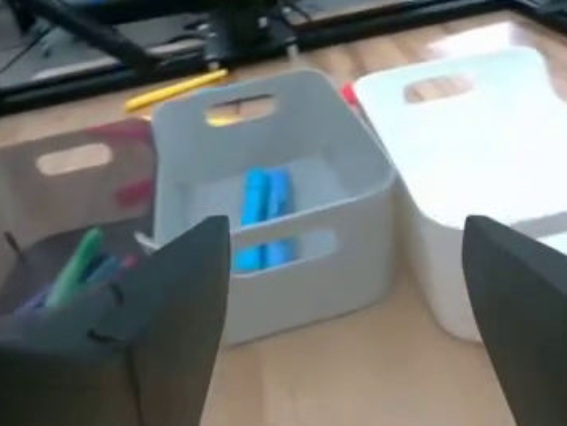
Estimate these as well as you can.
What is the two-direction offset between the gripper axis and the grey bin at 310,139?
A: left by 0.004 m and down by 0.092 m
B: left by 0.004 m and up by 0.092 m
A
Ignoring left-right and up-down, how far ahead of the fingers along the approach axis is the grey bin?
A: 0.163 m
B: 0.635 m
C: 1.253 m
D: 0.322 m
D
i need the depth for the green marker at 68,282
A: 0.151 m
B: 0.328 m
B
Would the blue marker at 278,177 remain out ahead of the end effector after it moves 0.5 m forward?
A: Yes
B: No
B
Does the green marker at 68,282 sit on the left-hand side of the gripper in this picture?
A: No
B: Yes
B
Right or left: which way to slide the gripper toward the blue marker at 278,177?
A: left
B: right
A
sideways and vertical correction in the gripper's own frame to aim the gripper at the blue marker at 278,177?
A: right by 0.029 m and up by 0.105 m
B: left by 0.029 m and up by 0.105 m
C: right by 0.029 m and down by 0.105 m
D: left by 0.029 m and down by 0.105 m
D
